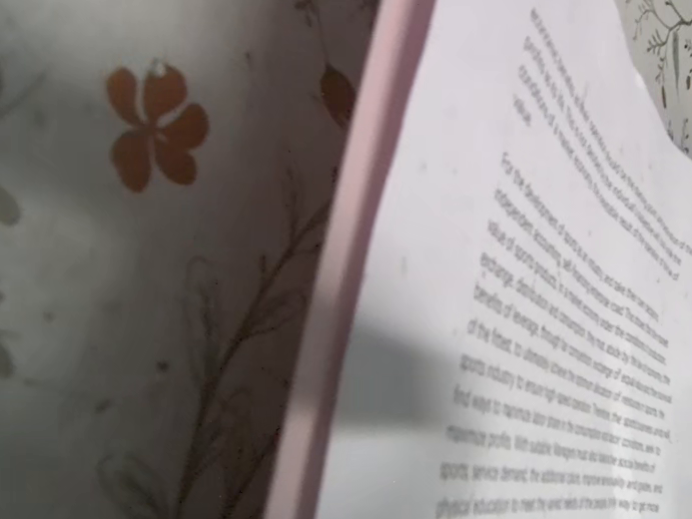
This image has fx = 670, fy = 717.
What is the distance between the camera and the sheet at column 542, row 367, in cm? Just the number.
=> 13.9
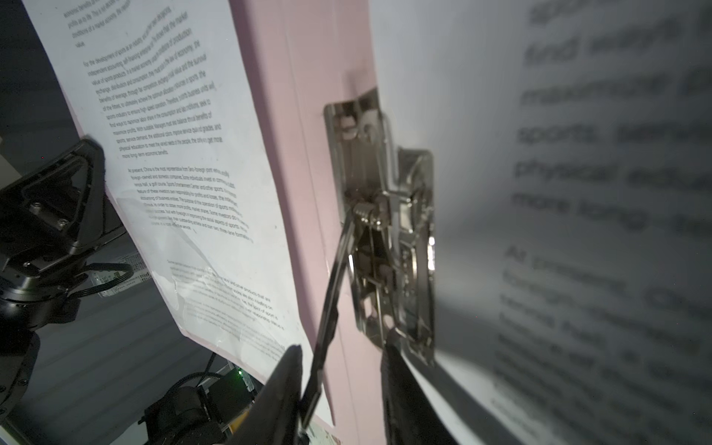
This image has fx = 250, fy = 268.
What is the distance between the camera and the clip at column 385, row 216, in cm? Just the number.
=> 7.4
